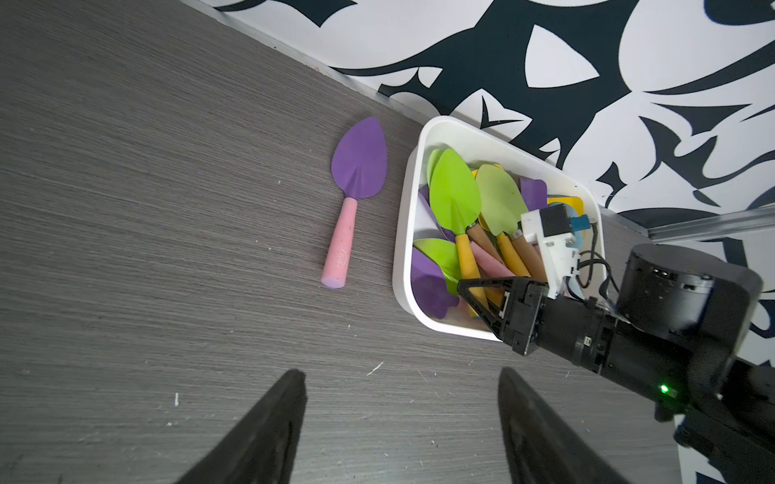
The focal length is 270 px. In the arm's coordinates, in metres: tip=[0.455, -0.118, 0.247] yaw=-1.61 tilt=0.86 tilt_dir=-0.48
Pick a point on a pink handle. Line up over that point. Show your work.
Pink handle: at (340, 244)
Where the gripper would land: (302, 340)
Error right in the picture ≈ 0.028 m
Error up in the picture ≈ 0.096 m
Picture right, in the arm's axes = (cos(yaw), sin(yaw)) = (cos(-1.61), sin(-1.61)) = (-0.039, -0.999)
Picture up, in the arm's axes = (-sin(yaw), cos(yaw)) = (0.999, -0.039)
Move = error right × picture right + error up × picture up = 0.028 × (-0.039, -0.999) + 0.096 × (0.999, -0.039) = (0.095, -0.032) m
Target = tip + move = (0.455, -0.118) + (0.095, -0.032) = (0.550, -0.150) m
Distance to move = √(0.095² + (-0.032)²) = 0.100 m
Lined up already (within 0.02 m)? 0.100 ≥ 0.02, so no
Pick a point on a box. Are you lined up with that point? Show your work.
Box: at (402, 234)
Where the gripper would land: (302, 340)
Error right in the picture ≈ 0.094 m
Error up in the picture ≈ 0.108 m
Picture right, in the arm's axes = (cos(yaw), sin(yaw)) = (cos(-1.61), sin(-1.61)) = (-0.039, -0.999)
Picture up, in the arm's axes = (-sin(yaw), cos(yaw)) = (0.999, -0.039)
Move = error right × picture right + error up × picture up = 0.094 × (-0.039, -0.999) + 0.108 × (0.999, -0.039) = (0.104, -0.098) m
Target = tip + move = (0.455, -0.118) + (0.104, -0.098) = (0.559, -0.216) m
Distance to move = √(0.104² + (-0.098)²) = 0.143 m
Lined up (within 0.02 m)? 0.143 ≥ 0.02, so no
